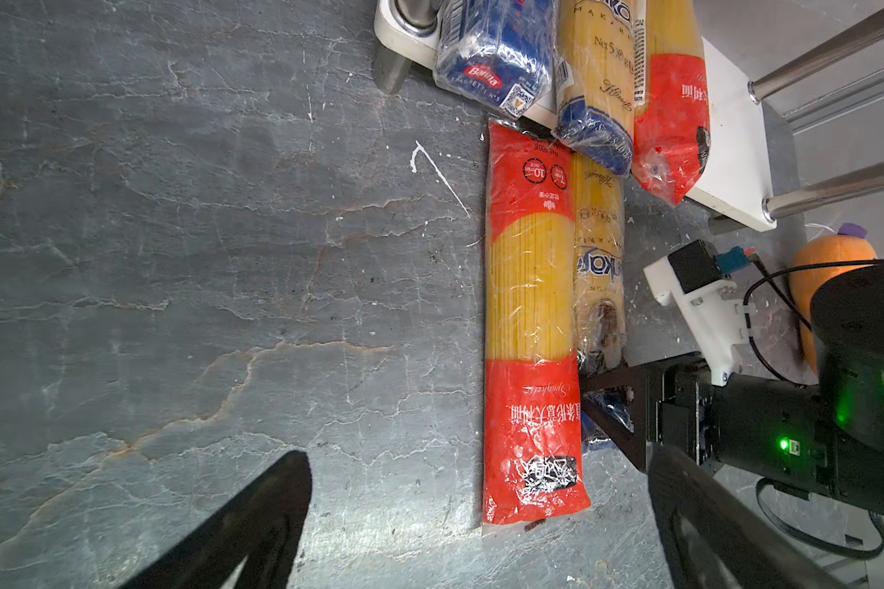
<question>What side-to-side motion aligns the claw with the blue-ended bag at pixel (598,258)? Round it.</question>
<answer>Right 11 cm</answer>
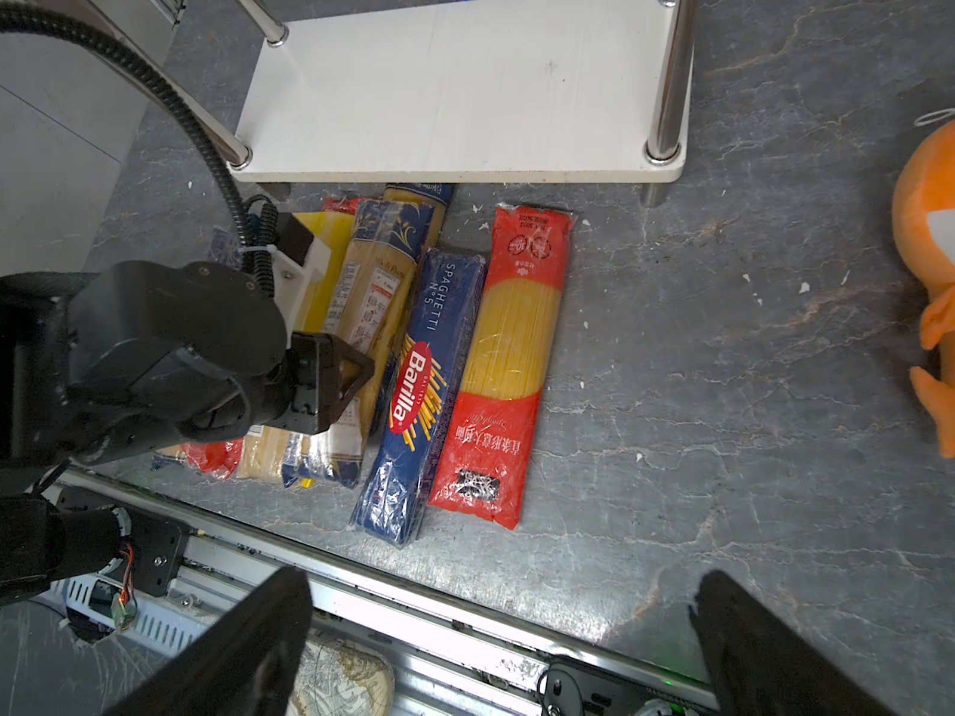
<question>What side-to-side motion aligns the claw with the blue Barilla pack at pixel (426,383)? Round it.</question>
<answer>Left 7 cm</answer>
